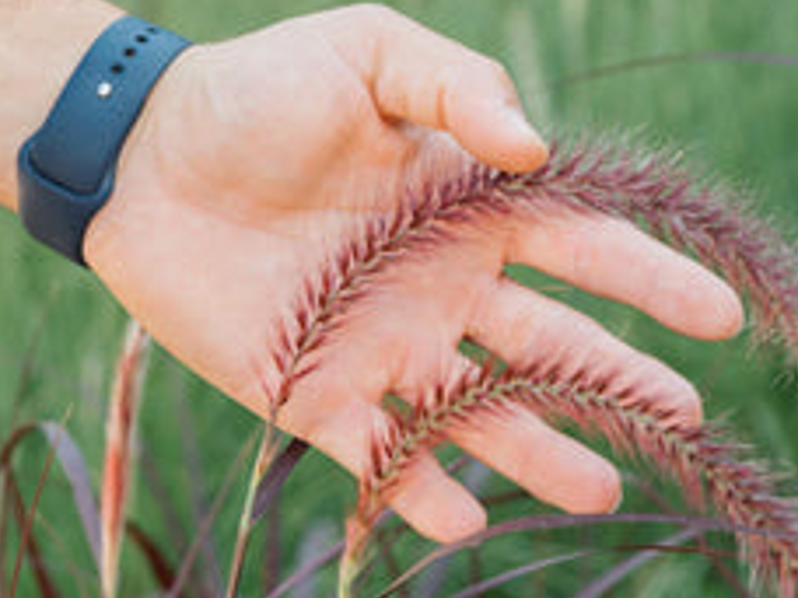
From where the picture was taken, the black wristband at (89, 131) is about 86.3 centimetres away.
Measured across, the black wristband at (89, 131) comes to 2.2 centimetres.
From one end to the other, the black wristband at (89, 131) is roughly 6.6 centimetres.
